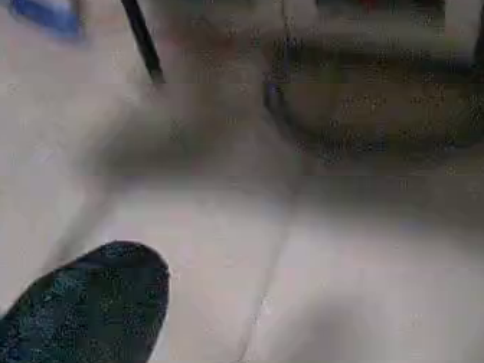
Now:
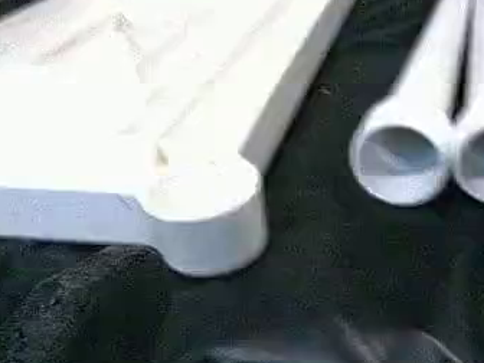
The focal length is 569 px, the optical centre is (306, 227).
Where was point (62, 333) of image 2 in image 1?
on the gripper
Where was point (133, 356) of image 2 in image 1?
on the gripper
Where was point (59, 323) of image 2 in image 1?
on the gripper
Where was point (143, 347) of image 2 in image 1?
on the gripper
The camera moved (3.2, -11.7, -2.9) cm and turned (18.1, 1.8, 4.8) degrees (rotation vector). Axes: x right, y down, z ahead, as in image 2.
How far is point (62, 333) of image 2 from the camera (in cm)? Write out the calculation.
In image 1: it moves with the camera, so can't triangulate
Depth ≈ 7.3 cm
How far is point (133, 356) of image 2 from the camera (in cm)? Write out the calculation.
In image 1: it moves with the camera, so can't triangulate
Depth ≈ 8.8 cm
